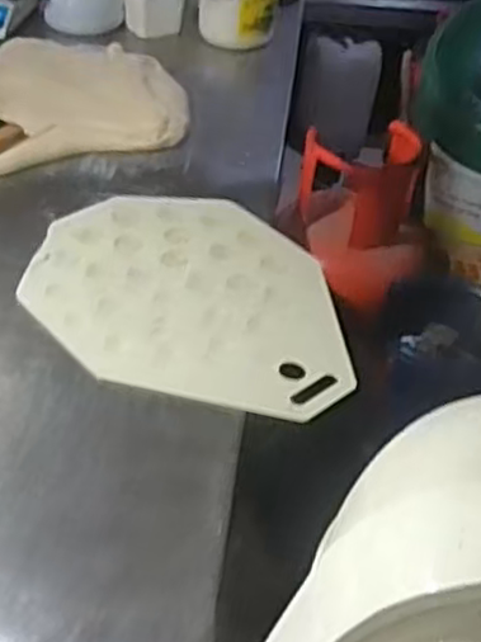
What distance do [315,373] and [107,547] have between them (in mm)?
371

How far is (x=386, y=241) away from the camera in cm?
144.2

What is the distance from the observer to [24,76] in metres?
1.545

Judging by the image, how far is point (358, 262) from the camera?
4.841 feet

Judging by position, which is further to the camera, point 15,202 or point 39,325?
point 15,202

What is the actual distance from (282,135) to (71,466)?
86.6 cm

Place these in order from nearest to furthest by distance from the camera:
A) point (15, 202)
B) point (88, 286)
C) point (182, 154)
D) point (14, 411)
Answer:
point (14, 411)
point (88, 286)
point (15, 202)
point (182, 154)

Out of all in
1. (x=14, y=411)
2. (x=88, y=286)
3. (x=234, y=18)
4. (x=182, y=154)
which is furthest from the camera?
(x=234, y=18)

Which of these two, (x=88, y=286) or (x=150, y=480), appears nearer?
(x=150, y=480)

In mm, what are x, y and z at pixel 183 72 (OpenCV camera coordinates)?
(-121, -520, 1768)

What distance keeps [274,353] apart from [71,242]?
14.21 inches

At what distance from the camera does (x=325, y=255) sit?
149.1 cm

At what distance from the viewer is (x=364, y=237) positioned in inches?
56.90

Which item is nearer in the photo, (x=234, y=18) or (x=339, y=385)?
(x=339, y=385)

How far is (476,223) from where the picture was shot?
1.468m

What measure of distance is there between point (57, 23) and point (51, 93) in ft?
1.473

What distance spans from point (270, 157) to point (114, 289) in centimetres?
48.9

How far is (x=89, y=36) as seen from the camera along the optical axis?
1.865m

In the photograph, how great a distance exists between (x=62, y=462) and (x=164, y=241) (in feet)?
1.447

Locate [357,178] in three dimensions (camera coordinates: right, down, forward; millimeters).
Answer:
(191, -236, 1409)

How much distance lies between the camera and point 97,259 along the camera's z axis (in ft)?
4.021

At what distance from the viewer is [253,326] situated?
3.789 feet

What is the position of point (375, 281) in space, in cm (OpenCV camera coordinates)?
(23.0, -6.9, 147.1)
